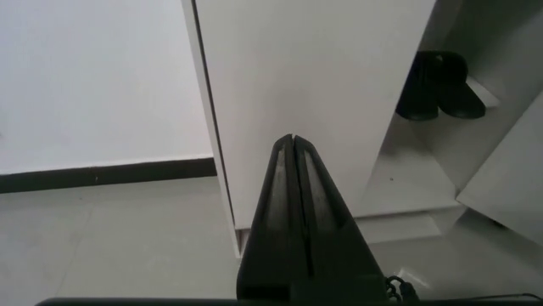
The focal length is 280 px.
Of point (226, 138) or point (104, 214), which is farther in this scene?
point (104, 214)

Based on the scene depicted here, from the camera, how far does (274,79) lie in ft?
1.028

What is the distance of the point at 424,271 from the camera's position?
63.3cm

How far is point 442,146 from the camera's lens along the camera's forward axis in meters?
0.640

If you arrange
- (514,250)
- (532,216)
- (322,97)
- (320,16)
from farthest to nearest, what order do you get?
(514,250), (532,216), (322,97), (320,16)

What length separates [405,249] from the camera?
66.8 centimetres

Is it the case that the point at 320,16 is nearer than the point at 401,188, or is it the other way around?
the point at 320,16

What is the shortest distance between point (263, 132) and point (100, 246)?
56.4cm

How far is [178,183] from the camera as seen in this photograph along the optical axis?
0.798 m

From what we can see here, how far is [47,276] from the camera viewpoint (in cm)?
62.8

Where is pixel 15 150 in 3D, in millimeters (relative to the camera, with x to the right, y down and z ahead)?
(-636, -12, 693)

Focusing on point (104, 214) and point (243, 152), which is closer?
point (243, 152)

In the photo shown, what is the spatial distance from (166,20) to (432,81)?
50.0 cm

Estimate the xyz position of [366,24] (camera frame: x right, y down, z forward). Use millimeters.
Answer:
(99, -135, 285)

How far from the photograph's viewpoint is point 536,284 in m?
0.614

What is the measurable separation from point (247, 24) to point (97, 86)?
480 millimetres

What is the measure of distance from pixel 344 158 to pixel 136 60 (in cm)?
45.6

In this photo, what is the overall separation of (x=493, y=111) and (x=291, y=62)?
42.6 centimetres

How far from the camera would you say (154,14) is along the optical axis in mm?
510

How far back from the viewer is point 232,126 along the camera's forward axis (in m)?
0.350

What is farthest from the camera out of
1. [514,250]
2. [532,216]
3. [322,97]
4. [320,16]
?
[514,250]

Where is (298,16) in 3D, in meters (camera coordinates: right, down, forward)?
(0.028, -0.135, 0.270)

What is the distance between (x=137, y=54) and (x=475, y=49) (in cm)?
66.3
